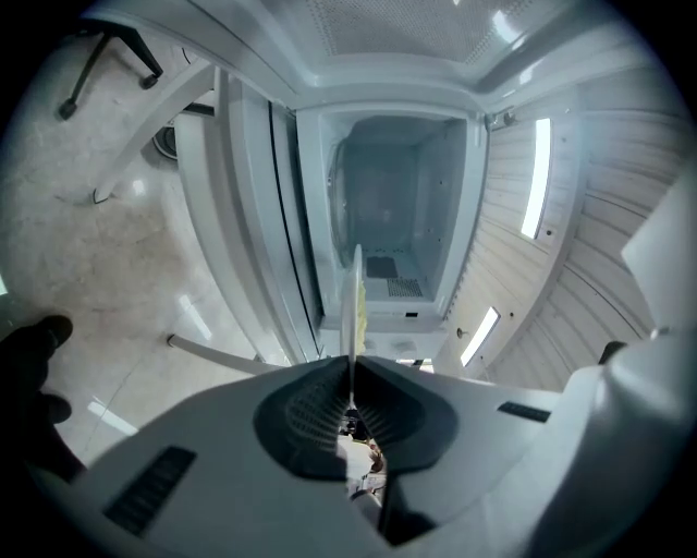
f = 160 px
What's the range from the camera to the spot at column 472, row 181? 0.144 m
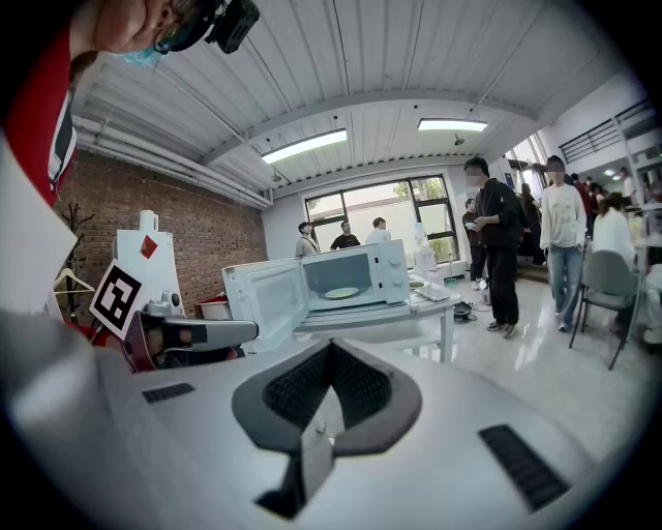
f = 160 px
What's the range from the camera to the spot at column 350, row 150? 2.321 m
